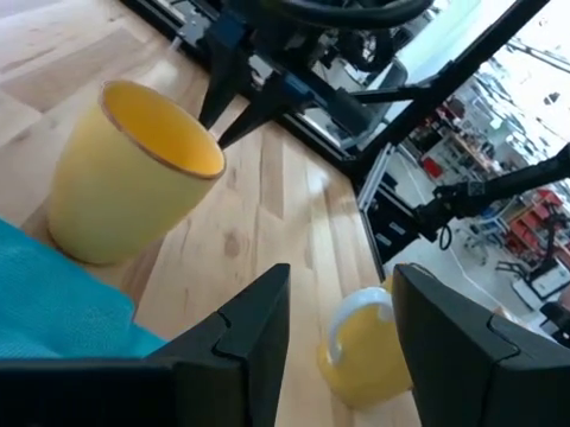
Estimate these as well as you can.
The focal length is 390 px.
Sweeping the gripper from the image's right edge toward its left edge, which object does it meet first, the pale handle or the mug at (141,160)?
The pale handle

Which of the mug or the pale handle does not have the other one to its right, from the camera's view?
The pale handle

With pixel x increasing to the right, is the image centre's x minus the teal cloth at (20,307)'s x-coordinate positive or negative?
Positive

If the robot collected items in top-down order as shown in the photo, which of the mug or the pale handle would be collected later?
The pale handle

